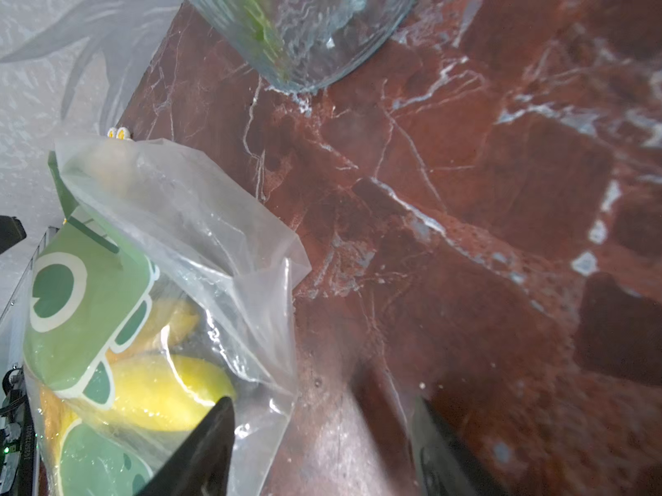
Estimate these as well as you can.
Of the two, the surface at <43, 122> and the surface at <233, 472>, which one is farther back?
The surface at <43, 122>

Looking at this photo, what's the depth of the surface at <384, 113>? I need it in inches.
Approx. 5.4 inches

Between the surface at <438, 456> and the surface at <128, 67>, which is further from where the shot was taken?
The surface at <128, 67>

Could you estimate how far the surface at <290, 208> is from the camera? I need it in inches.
Approx. 6.2 inches

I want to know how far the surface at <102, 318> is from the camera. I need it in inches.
Approx. 5.6 inches

